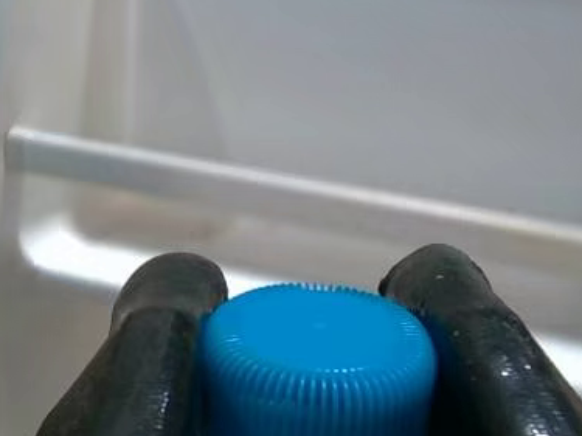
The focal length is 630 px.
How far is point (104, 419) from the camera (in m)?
0.06
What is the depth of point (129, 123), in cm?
26.6
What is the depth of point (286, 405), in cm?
6.6
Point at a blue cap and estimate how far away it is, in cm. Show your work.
Pixel: (317, 373)
Edges: (205, 389), (430, 401)
Size in the image = √((430 − 205)² + (401 − 389)²) = 225 px
Actual size ≈ 2.5 cm
Depth = focal length × actual size ÷ size in the image = 630 × 2.5 ÷ 225 = 7.0 cm
